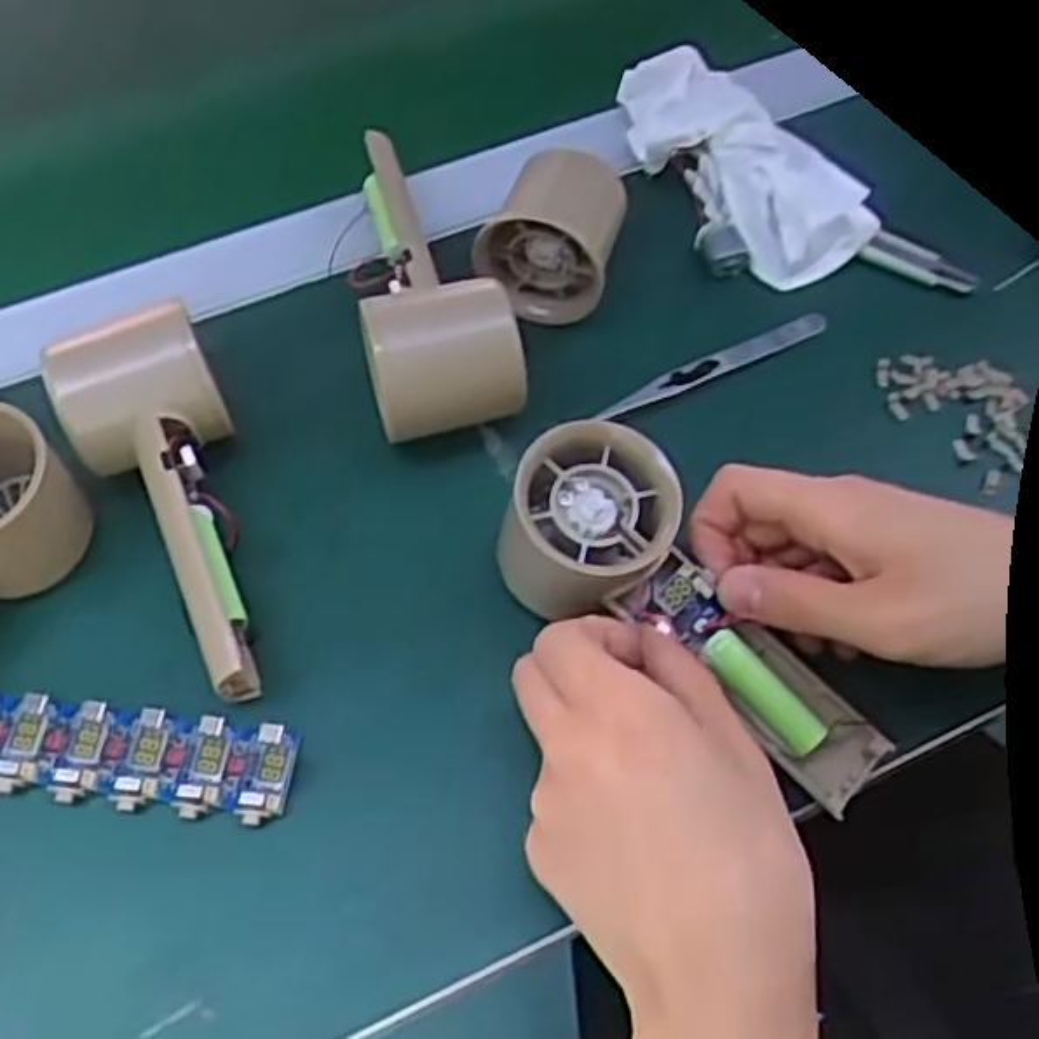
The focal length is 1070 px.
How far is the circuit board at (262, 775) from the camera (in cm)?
36.6
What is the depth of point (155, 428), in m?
0.375
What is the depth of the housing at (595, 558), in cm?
37.3
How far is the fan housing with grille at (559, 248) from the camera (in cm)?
47.1
